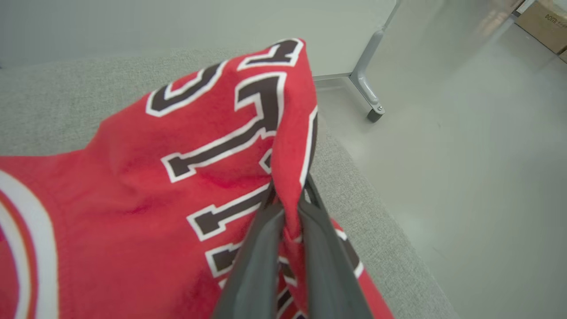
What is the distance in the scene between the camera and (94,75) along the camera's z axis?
0.612ft

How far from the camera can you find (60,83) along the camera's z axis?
17.4 cm

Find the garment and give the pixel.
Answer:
(177,177)

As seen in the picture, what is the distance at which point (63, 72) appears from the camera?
7.17 inches

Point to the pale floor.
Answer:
(465, 155)

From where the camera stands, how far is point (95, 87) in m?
0.180

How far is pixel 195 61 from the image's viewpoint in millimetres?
228

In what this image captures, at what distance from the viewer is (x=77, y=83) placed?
0.582ft

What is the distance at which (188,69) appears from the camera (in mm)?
218
